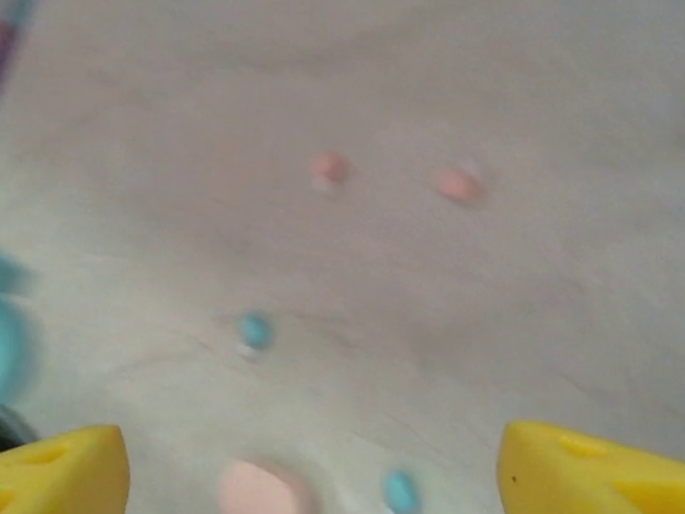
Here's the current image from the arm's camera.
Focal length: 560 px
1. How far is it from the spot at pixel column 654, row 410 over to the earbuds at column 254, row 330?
8.6 inches.
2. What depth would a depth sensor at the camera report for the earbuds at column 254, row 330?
14.0 inches.
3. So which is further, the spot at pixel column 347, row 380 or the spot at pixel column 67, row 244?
The spot at pixel column 67, row 244.
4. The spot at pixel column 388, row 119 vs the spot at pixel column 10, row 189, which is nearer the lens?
The spot at pixel column 388, row 119.
